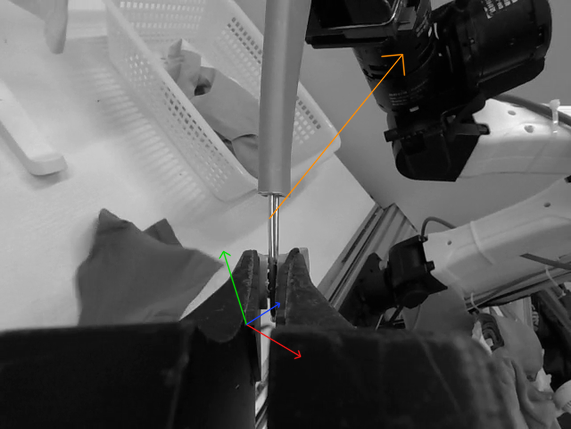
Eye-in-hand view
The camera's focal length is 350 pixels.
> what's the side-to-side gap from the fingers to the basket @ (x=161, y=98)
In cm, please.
16 to the left
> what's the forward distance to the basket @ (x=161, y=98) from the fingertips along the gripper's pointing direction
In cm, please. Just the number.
32
